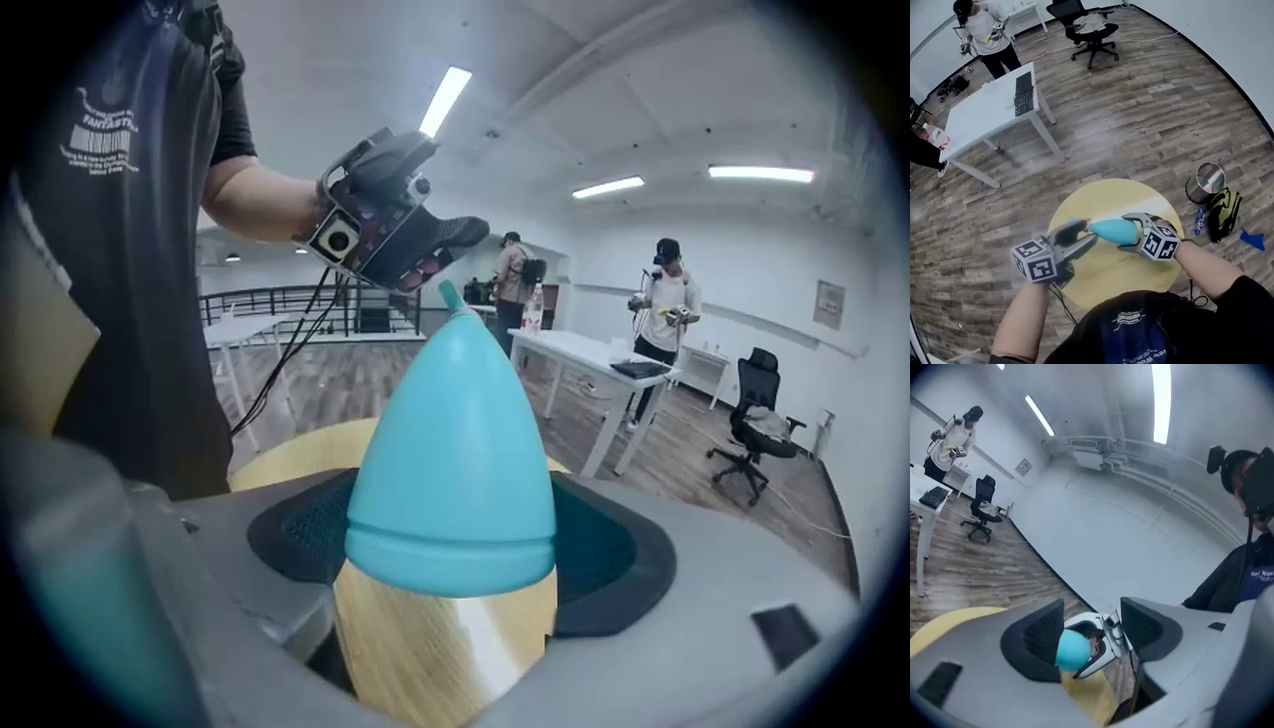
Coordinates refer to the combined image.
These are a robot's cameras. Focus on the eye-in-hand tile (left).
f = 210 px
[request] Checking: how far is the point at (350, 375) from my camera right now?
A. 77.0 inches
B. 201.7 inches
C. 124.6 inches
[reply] C
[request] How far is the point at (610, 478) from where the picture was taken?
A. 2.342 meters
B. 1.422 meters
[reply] B
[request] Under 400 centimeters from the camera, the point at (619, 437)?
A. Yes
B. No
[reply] A
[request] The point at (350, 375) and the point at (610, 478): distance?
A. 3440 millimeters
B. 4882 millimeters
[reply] A
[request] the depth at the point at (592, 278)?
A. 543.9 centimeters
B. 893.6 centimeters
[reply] A
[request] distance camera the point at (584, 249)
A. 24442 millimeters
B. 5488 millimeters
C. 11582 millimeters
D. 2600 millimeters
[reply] B
